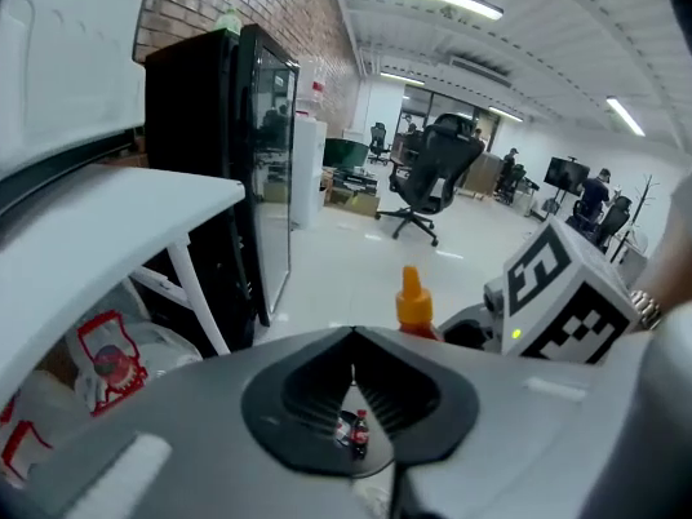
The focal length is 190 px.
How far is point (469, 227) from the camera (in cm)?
230.9
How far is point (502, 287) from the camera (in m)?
0.12
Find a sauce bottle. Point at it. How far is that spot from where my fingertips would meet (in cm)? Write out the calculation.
Where the fingertips would meet: at (360, 321), depth ≈ 11.0 cm
Sauce bottle: at (415, 304), depth ≈ 14.2 cm
Ahead = object depth - fingertip depth = 14.2 - 11.0 = 3.2 cm
Right of the fingertips ≈ 4.5 cm
Down from the fingertips ≈ 0.2 cm
Distance = sqrt(ahead^2 + right^2 + down^2) = sqrt(3.2^2 + 4.5^2 + 0.2^2) = 5.5 cm
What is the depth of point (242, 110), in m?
0.38
